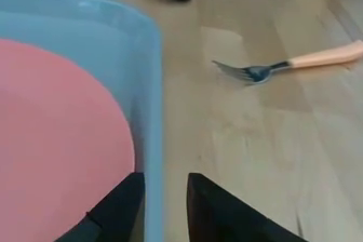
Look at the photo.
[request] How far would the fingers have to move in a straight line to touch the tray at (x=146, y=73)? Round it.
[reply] 19 centimeters
